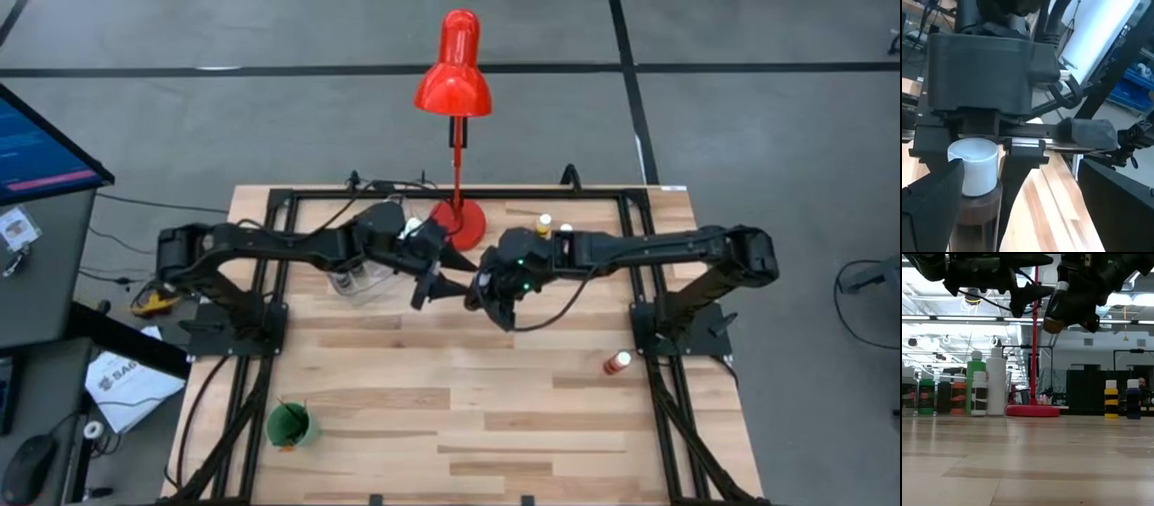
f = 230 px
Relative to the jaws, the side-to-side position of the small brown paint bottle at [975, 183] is 25 millimetres left.
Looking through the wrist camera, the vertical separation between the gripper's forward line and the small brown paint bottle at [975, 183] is 9 millimetres down.
